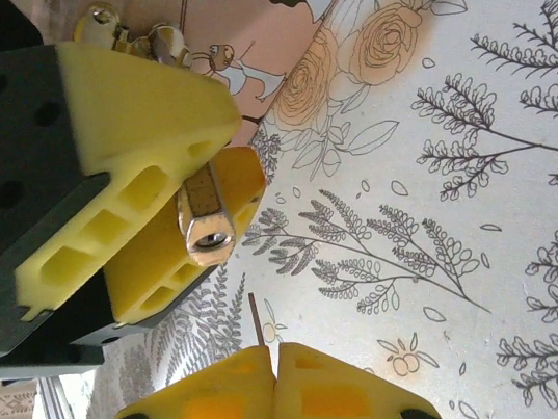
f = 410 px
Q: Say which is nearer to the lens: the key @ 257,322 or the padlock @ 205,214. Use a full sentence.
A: Of the key @ 257,322 and the padlock @ 205,214, the shallower in depth is the padlock.
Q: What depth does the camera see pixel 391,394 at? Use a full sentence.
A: Judging by eye, pixel 391,394 is 69 millimetres from the camera.
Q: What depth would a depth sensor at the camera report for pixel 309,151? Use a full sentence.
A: From the lens, pixel 309,151 is about 155 millimetres away.
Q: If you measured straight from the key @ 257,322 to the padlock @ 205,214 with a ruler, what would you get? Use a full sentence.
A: The direct distance between the key @ 257,322 and the padlock @ 205,214 works out to 94 millimetres.
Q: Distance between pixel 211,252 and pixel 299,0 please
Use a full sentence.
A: Measured point to point, pixel 211,252 and pixel 299,0 are 102 millimetres apart.
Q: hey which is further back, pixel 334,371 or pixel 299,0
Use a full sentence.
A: Of pixel 334,371 and pixel 299,0, the one farther from the camera is pixel 299,0.
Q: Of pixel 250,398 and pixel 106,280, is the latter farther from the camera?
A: yes
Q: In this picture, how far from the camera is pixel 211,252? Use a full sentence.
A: From the viewpoint of this photo, pixel 211,252 is 98 millimetres away.
